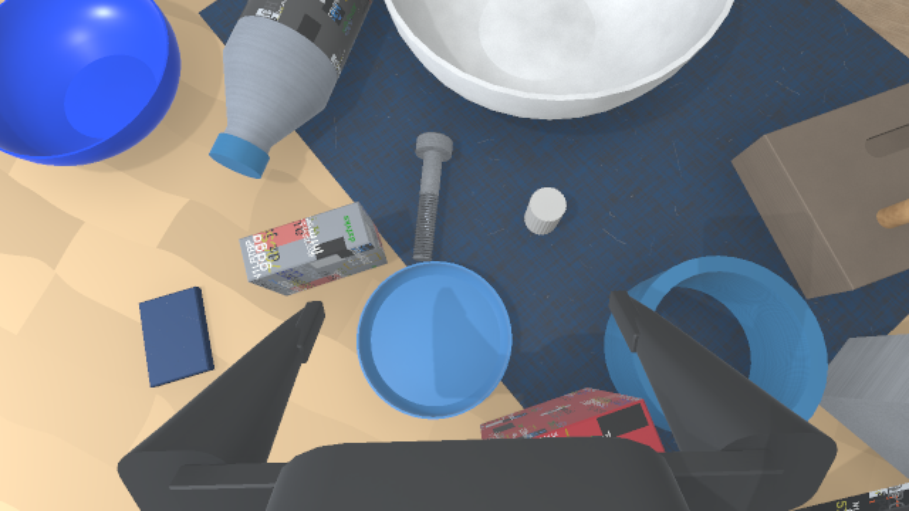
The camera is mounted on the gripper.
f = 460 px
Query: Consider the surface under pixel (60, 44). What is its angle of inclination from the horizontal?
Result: 34°
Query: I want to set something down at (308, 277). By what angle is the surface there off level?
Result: 90°
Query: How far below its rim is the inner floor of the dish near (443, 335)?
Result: 12 millimeters
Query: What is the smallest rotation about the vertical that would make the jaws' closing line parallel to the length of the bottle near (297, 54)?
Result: 69°
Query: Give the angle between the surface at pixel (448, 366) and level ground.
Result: 0°
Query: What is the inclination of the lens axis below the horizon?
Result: 77°
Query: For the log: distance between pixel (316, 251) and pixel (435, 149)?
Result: 99 millimeters
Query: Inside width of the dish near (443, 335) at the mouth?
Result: 86 millimeters
